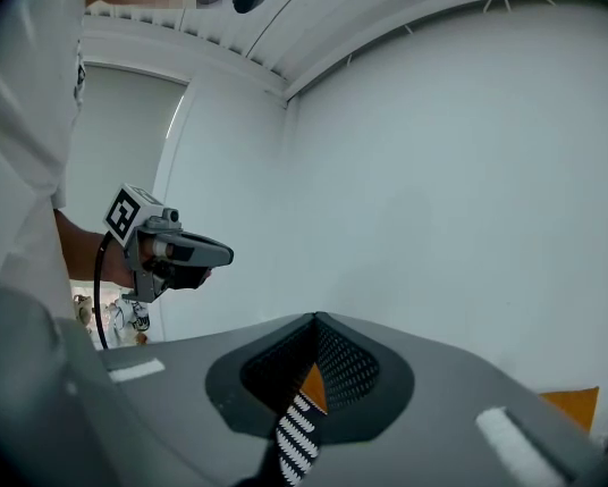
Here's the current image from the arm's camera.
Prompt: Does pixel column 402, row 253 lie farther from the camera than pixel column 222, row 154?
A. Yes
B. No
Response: B

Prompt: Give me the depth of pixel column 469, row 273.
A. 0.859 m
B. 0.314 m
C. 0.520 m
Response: C

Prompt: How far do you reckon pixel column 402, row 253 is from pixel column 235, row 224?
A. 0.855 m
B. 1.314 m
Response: B

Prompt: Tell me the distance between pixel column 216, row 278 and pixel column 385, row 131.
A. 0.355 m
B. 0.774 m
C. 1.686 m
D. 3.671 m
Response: C

